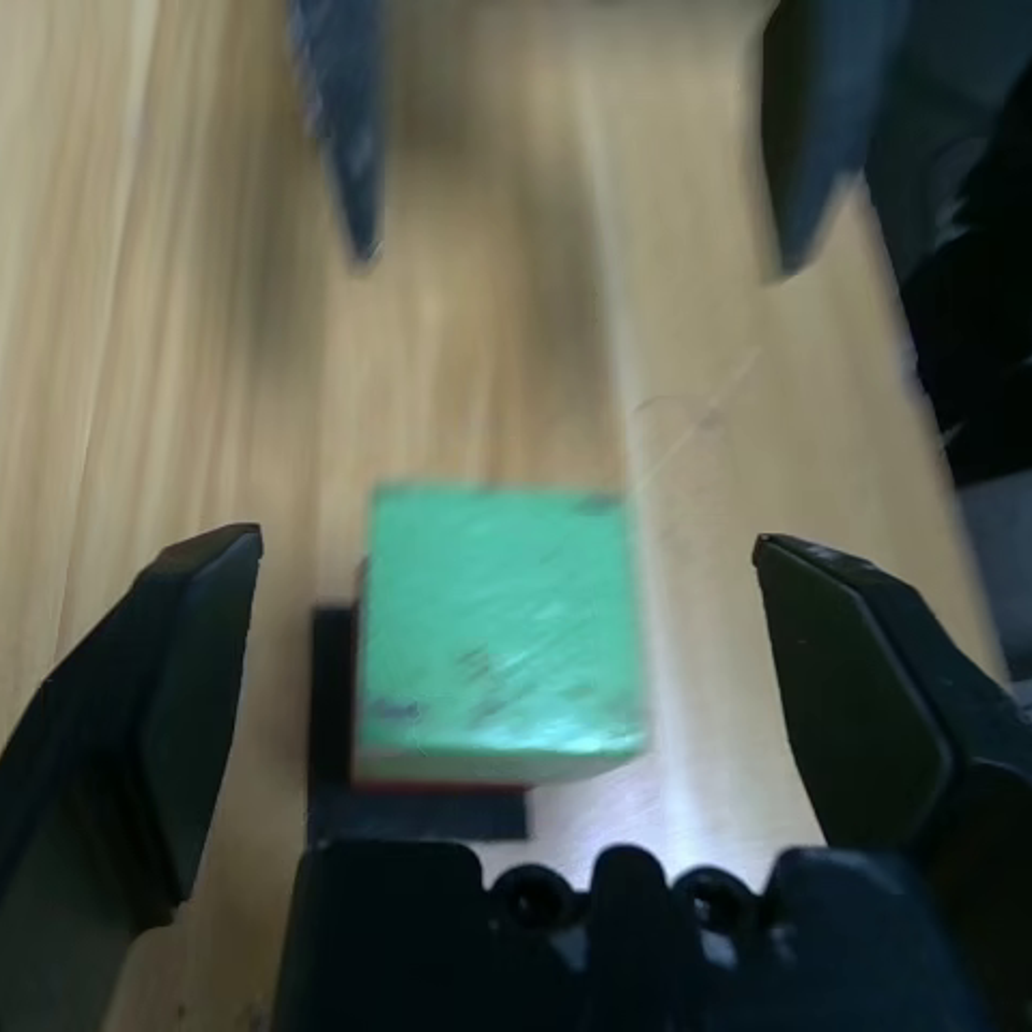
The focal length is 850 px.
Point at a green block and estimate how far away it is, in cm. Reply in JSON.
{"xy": [499, 639], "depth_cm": 12.7}
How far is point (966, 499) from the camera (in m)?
0.41
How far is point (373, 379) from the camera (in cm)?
23.6
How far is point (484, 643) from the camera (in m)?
0.13
